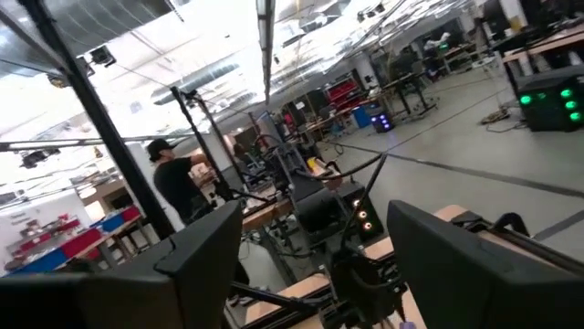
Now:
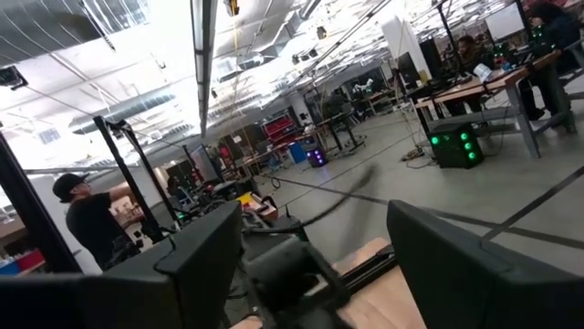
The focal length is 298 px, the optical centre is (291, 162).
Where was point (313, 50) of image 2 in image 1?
[380, 5]
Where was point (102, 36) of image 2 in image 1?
[173, 9]
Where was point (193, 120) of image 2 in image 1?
[257, 88]
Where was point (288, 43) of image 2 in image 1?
[352, 0]
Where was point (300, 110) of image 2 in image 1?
[365, 72]
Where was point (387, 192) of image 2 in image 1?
[463, 159]
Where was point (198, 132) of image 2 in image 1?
[262, 99]
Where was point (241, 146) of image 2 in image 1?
[304, 112]
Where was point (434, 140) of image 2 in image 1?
[525, 99]
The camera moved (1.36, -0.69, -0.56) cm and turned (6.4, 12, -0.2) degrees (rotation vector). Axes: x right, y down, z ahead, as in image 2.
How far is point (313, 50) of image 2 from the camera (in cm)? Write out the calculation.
Same point in image 1: (380, 5)
Lens distortion: small
Without the rotation = (380, 5) rotated by (-6.4, -12, 0.2) degrees = (313, 50)
Shift in x = 313 - 313 = 0 px, too small to triangulate
Estimated depth ~ 517.3 cm
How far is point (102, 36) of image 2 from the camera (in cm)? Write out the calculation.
Same point in image 1: (173, 9)
Lens distortion: small
Without the rotation = (173, 9) rotated by (-6.4, -12, 0.2) degrees = (102, 34)
Shift in y = 34 - 36 = -2 px, too small to triangulate
Estimated depth ~ 243.9 cm
